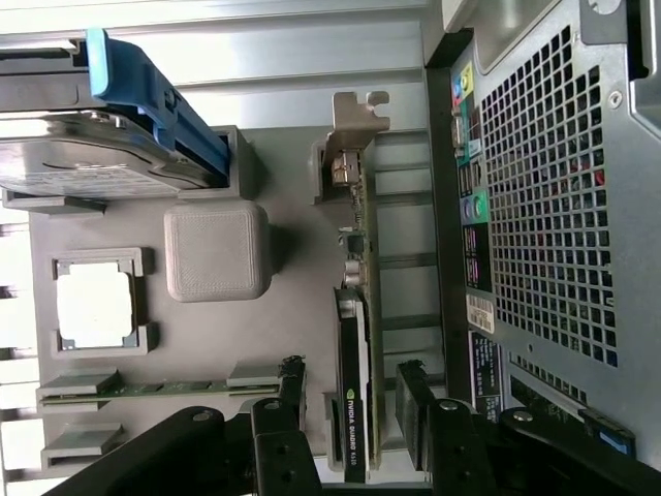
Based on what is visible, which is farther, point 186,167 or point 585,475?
point 186,167

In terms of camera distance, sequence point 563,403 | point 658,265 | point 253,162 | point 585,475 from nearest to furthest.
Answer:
point 585,475 → point 658,265 → point 563,403 → point 253,162

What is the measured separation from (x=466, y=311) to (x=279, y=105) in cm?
17.3

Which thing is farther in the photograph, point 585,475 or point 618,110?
point 618,110

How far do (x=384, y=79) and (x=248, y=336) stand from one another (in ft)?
0.606

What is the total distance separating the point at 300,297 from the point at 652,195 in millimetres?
189

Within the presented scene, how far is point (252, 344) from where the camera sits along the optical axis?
0.257m

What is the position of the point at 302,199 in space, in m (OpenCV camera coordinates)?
(-0.017, -0.033, 0.255)

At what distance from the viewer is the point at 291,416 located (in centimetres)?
10.0

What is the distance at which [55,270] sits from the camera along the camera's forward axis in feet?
0.788

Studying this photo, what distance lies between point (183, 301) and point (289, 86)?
7.29 inches

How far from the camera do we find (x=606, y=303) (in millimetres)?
125

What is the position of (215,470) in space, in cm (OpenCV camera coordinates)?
(-2.7, 5.1, 9.5)

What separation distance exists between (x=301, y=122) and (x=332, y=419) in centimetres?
17.9

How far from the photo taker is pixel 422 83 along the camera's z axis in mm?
257

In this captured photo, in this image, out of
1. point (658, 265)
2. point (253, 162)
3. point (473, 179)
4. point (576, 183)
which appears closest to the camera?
point (658, 265)

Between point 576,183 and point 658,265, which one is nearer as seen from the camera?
point 658,265

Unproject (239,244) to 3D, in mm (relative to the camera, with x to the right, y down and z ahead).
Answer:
(-26, -2, 116)

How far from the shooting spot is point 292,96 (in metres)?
0.258

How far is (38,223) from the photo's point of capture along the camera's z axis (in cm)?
25.0

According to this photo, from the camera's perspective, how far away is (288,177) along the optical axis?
0.837ft

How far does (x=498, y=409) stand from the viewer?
249mm

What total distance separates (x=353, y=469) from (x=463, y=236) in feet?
0.466
